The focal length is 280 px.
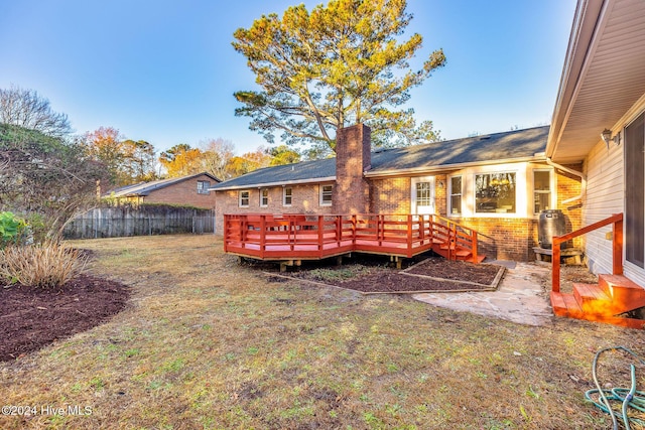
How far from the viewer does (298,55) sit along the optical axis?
16812mm

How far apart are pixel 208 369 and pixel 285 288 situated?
2.90 metres

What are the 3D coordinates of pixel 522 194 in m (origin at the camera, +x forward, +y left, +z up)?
(8.04, -5.72, 0.58)

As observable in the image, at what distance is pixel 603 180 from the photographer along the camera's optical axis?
5516mm

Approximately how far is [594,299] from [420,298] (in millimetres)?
2175

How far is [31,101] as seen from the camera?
7016 mm

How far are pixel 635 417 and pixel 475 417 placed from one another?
109 cm

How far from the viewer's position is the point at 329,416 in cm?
194

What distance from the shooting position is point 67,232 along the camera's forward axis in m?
14.2

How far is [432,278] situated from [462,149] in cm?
661

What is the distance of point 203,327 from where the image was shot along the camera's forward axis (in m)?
3.47

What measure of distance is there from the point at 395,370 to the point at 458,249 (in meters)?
6.91

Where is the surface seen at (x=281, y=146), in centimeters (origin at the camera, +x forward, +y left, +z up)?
(2472, 359, 603)

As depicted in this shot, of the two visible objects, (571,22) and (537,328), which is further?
(537,328)

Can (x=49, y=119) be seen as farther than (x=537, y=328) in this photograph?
Yes

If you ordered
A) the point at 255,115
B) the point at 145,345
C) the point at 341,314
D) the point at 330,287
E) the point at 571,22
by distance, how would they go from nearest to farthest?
1. the point at 571,22
2. the point at 145,345
3. the point at 341,314
4. the point at 330,287
5. the point at 255,115

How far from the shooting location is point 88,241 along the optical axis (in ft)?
45.8

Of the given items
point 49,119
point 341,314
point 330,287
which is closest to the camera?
point 341,314

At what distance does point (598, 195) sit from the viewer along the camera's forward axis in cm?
590

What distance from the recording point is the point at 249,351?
2852 mm

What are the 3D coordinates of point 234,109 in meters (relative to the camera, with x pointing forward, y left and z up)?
(18.27, 5.73, 6.88)

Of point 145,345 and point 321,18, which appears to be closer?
point 145,345

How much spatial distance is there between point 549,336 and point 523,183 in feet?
20.3
